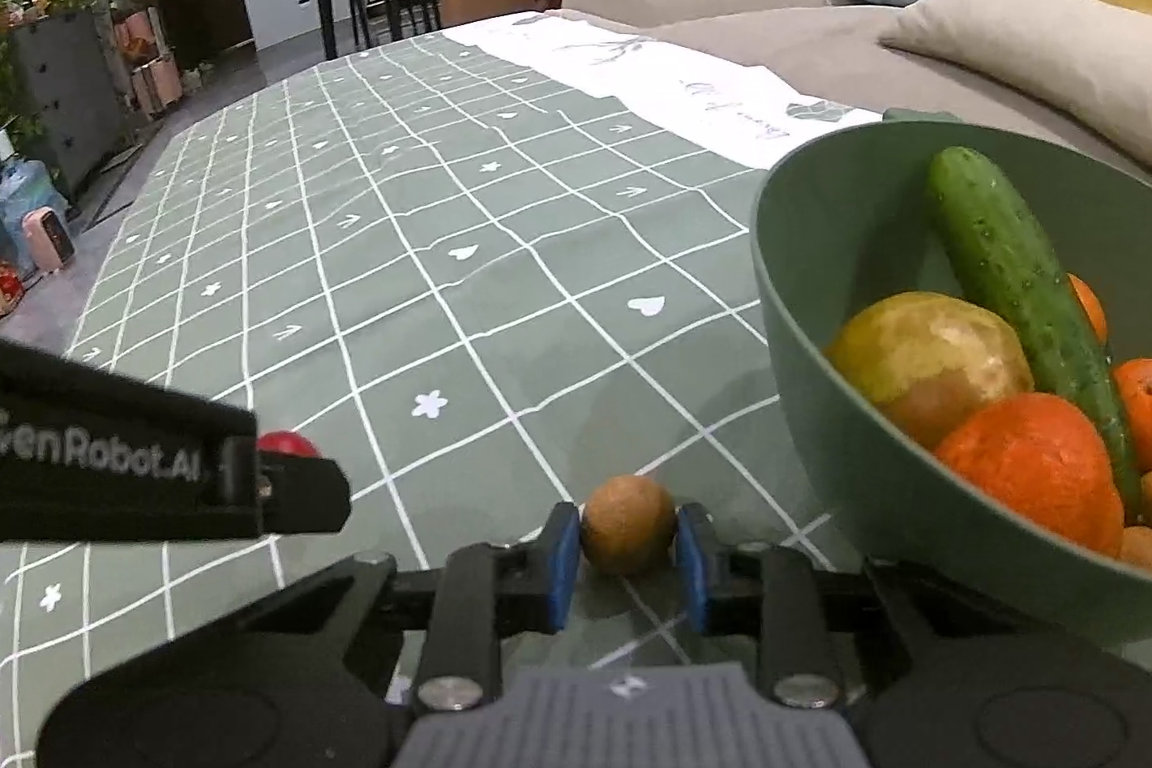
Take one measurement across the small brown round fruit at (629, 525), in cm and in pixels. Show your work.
True span ≈ 2.6 cm
Edges: (629, 474), (629, 576)
Span in pixels = 576 - 474 = 102 px
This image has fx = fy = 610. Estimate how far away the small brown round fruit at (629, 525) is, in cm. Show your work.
Distance = focal length × true span / span in pixels = 610 × 2.6 / 102 = 15.5 cm
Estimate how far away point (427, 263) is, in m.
0.291
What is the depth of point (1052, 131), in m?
0.391
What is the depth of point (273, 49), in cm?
348.9
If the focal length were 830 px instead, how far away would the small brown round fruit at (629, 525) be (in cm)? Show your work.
Distance = focal length × true span / span in pixels = 830 × 2.6 / 102 = 21.2 cm
